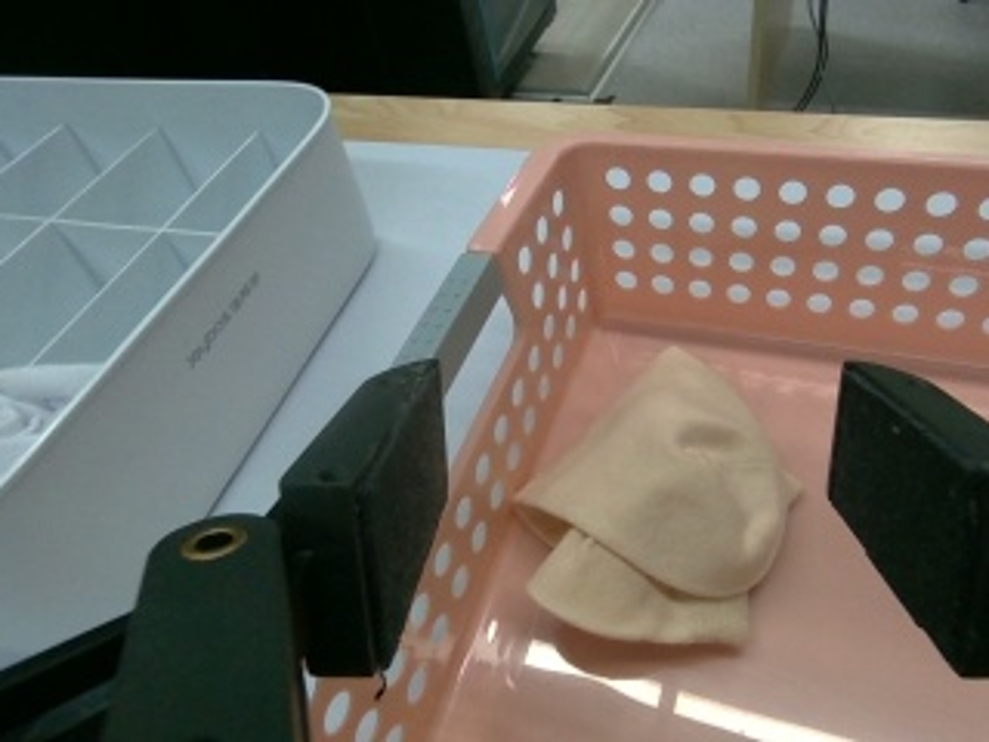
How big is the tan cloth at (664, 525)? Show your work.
Actual size ≈ 7.1 cm
Edges: (582, 440), (746, 609)
Size in the image = √((746 - 582)² + (609 - 440)²) = 235 px
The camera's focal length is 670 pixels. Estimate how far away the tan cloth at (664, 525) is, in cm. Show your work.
Distance from the camera = focal length · actual size / size in the image = 670 · 7.1 / 235 = 20.2 cm
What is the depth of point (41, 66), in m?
1.075
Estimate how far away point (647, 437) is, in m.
0.204
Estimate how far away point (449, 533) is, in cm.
18.9
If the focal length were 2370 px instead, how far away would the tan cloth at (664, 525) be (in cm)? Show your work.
Distance from the camera = focal length · actual size / size in the image = 2370 · 7.1 / 235 = 71.6 cm
